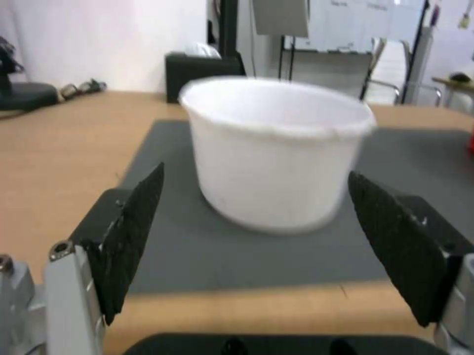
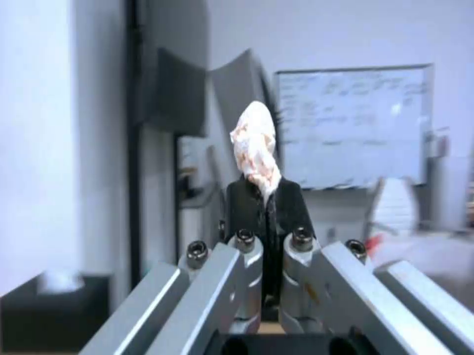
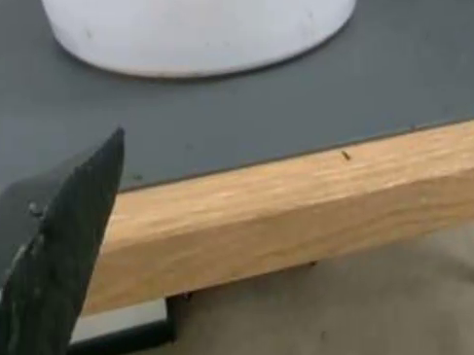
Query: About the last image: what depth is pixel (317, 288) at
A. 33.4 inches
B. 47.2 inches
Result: B
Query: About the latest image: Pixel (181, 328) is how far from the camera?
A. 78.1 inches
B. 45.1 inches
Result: B
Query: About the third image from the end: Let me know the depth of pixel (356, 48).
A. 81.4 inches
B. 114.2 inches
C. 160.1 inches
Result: B
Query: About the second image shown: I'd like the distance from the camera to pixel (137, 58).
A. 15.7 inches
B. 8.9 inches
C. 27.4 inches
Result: C
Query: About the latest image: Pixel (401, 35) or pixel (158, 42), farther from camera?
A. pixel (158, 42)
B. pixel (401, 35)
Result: B
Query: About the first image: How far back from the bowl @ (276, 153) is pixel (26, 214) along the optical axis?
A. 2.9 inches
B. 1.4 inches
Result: B
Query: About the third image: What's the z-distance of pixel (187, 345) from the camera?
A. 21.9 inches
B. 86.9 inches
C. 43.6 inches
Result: C
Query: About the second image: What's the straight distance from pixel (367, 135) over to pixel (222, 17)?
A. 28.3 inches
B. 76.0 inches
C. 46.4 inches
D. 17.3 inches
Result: B
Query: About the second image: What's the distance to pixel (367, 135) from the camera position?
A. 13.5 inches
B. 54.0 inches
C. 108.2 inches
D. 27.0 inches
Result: C
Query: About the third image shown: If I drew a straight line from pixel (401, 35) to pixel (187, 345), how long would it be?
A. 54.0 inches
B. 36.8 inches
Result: B
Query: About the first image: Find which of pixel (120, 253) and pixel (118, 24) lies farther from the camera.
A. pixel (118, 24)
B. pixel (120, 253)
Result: A
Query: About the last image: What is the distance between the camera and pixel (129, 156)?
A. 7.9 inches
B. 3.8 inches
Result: A
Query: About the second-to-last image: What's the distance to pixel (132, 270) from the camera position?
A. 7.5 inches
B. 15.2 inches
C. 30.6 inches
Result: C
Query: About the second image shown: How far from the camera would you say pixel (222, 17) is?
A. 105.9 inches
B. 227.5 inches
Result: A
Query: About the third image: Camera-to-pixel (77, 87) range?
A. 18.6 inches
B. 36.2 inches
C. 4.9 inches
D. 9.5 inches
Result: D
